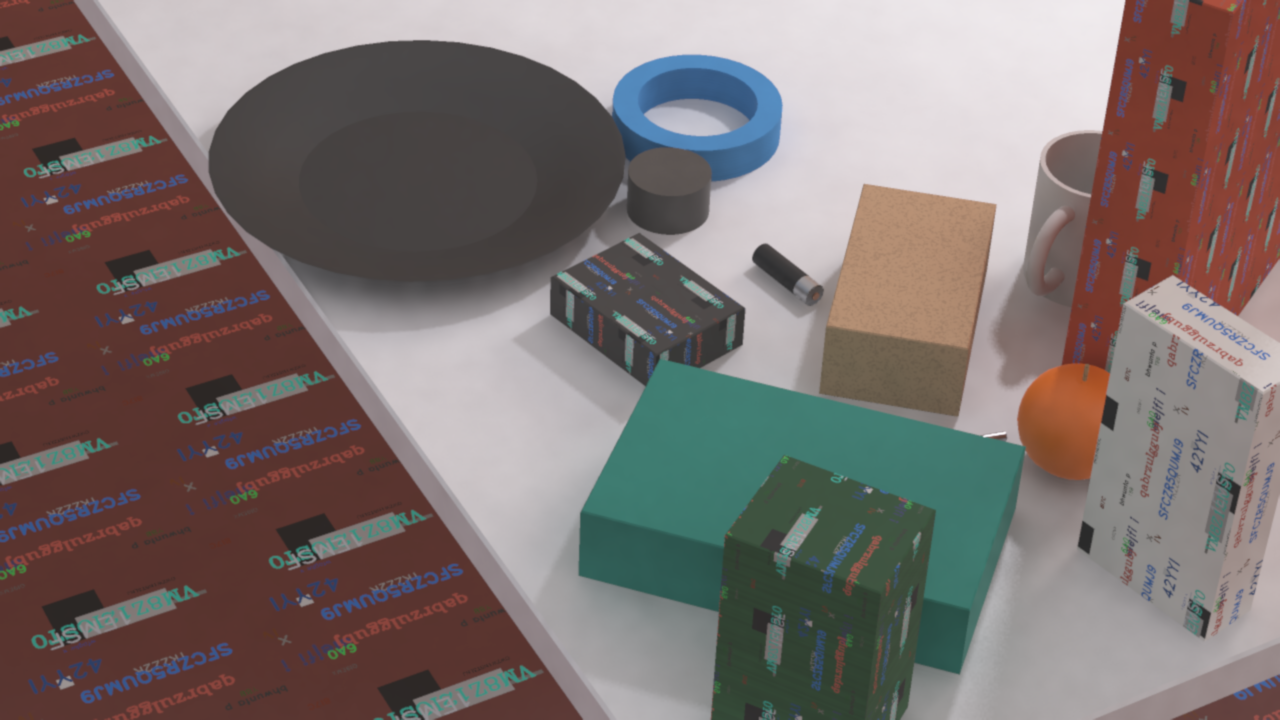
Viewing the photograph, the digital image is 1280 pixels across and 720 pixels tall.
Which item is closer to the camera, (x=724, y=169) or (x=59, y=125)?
(x=724, y=169)

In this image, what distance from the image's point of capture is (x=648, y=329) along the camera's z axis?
154.7cm

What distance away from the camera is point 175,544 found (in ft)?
7.888

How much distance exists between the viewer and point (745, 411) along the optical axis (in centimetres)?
146.8

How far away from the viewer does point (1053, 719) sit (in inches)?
53.80

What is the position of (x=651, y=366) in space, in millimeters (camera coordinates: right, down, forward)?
(6, 4, 1539)

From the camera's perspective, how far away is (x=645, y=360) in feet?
5.055

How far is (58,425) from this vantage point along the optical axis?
2.520 m

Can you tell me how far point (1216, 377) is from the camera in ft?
4.348

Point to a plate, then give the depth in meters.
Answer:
(416, 160), 1.707 meters

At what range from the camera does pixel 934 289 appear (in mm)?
1550

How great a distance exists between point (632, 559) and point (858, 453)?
0.134 metres

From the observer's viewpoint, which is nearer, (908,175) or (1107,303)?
(1107,303)

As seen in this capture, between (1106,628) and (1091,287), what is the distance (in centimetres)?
19.2

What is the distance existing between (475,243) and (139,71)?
29.8 cm

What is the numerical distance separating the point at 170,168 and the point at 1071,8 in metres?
1.234

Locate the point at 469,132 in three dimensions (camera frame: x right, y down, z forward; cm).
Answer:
(-10.8, -14.4, 173.2)

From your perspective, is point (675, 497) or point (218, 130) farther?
point (218, 130)
